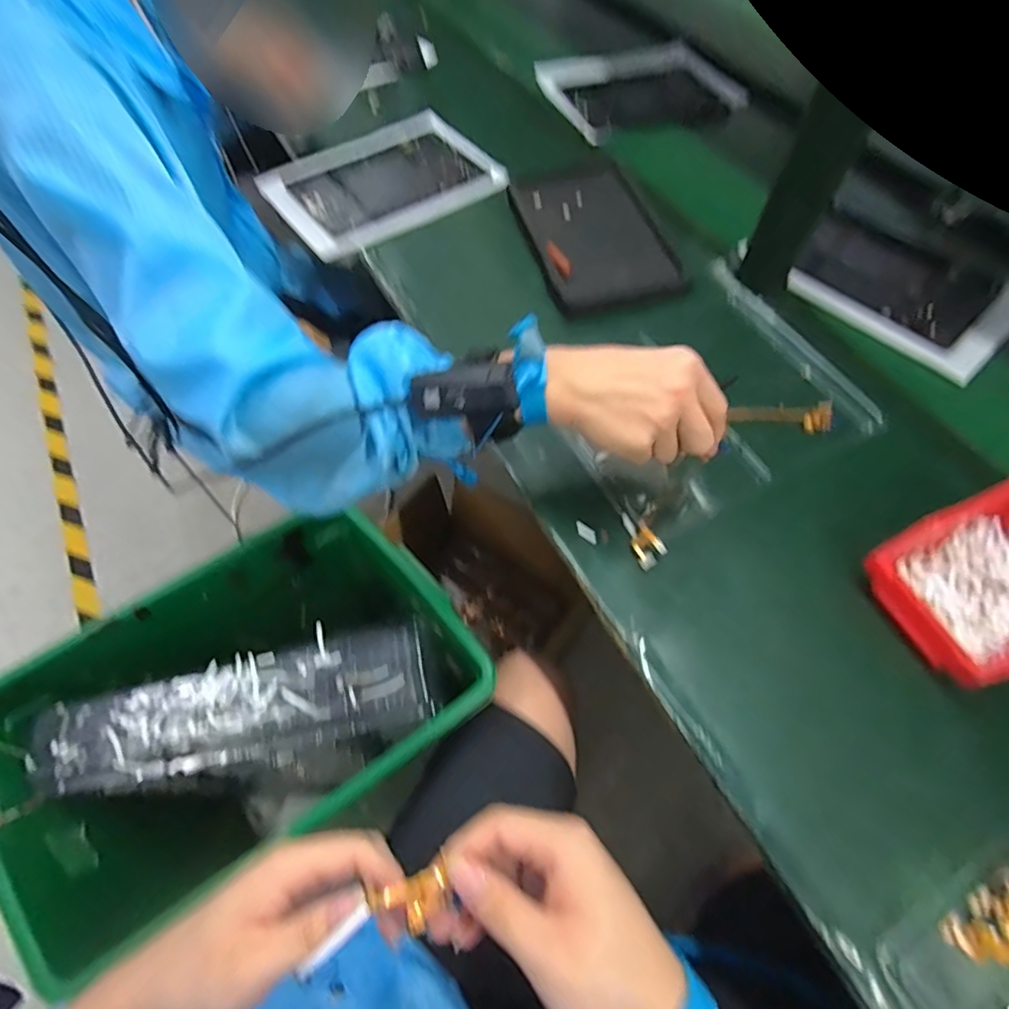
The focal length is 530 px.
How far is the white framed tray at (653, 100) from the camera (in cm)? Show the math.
Endpoints: (556, 109), (738, 83)
Actual size: about 29.9 cm
Size in pixels = sqrt((738 - 556)^2 + (109 - 83)^2) = 184 px
Depth = focal length * actual size / size in pixels = 530 * 29.9 / 184 = 86.1 cm
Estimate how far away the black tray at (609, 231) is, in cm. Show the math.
Endpoints: (566, 171), (625, 307)
Actual size: about 17.8 cm
Size in pixels = sqrt((625 - 566)^2 + (307 - 171)^2) = 148 px
Depth = focal length * actual size / size in pixels = 530 * 17.8 / 148 = 63.7 cm
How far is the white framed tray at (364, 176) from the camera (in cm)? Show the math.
Endpoints: (284, 223), (476, 146)
Actual size: about 27.9 cm
Size in pixels = sqrt((476 - 284)^2 + (223 - 146)^2) = 207 px
Depth = focal length * actual size / size in pixels = 530 * 27.9 / 207 = 71.4 cm
